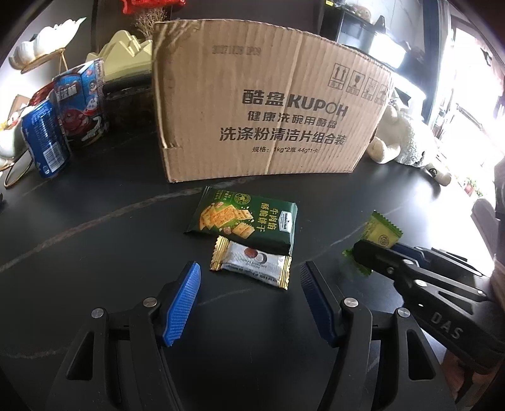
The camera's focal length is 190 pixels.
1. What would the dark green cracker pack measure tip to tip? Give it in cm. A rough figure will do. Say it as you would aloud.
Eight centimetres
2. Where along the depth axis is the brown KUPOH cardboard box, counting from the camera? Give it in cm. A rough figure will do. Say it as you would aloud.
Fourteen centimetres
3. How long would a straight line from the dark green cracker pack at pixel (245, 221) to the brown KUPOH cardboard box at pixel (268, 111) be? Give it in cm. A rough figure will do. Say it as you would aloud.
Nine centimetres
